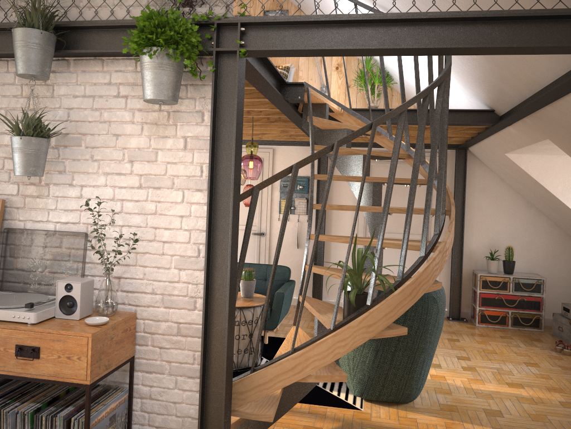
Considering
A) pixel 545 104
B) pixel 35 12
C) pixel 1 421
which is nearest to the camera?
pixel 1 421

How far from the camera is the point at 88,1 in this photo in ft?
8.99

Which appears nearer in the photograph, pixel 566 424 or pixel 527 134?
pixel 566 424

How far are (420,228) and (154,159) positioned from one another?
5.10m

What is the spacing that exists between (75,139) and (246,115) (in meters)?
2.26

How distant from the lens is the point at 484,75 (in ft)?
13.4

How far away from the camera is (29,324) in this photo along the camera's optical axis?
2359 millimetres

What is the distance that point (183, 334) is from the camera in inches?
104

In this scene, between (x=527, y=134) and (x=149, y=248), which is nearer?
(x=149, y=248)

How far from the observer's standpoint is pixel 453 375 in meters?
4.63

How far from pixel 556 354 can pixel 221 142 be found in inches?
189

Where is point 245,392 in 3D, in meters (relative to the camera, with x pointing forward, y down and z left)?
(2.70, 1.08, 0.22)

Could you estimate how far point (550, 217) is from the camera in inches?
259

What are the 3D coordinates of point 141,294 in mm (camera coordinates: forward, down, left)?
(2694, 548, 786)

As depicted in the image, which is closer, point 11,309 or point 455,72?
point 11,309

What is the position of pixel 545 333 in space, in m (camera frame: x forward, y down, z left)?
(6.30, 1.78, -3.32)

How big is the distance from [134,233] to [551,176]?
481cm

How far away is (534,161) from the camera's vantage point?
5.58 meters

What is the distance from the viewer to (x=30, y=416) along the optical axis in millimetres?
2317

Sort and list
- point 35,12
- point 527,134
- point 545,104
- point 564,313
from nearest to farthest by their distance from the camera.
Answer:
1. point 35,12
2. point 545,104
3. point 527,134
4. point 564,313

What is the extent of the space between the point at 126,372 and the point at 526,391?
3467mm

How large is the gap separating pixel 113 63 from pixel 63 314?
53.5 inches

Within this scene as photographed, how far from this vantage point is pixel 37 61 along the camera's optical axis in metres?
2.56
